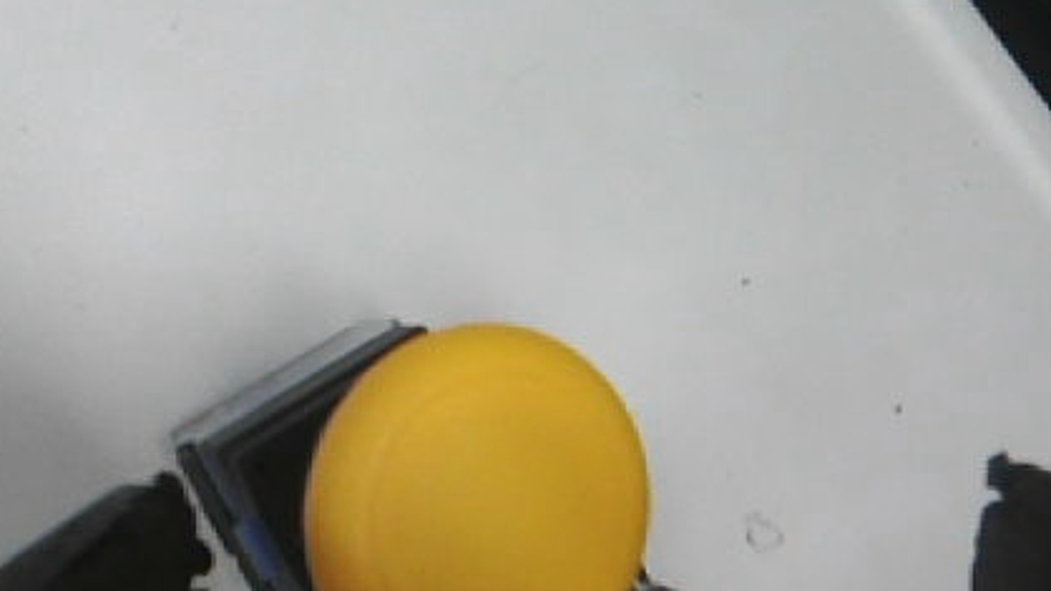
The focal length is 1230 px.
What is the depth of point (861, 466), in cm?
24.6
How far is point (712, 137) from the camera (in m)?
0.234
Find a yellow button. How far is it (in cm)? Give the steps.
Pixel: (476, 489)
Edges: (305, 513), (647, 513)
Size in pixels = 647 − 305 = 342 px
Real size ≈ 3.7 cm
Depth = focal length × real size / size in pixels = 1230 × 3.7 / 342 = 13.3 cm
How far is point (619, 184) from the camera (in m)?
0.224
